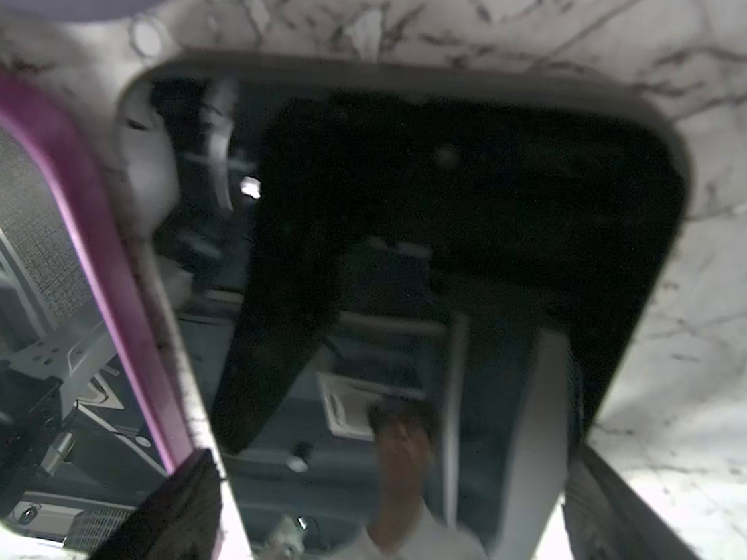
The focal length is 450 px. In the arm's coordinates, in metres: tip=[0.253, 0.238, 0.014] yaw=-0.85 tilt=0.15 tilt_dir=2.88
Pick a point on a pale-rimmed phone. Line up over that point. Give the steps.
Pale-rimmed phone: pixel (427, 252)
Spot straight below the gripper: (395, 481)
Error right in the image ≈ 0.005 m
Error up in the image ≈ 0.057 m
Image right, in the arm's axes = (cos(yaw), sin(yaw)) = (cos(-0.85), sin(-0.85)) = (0.660, -0.751)
Image up, in the arm's axes = (-sin(yaw), cos(yaw)) = (0.751, 0.660)
Move = error right × image right + error up × image up = 0.005 × (0.660, -0.751) + 0.057 × (0.751, 0.660) = (0.046, 0.034) m
Goal = tip + move = (0.253, 0.238) + (0.046, 0.034) = (0.299, 0.272) m
Length of the move = √(0.046² + 0.034²) = 0.057 m
Lined up before moving (within 0.02 m)? 0.057 ≥ 0.02, so no
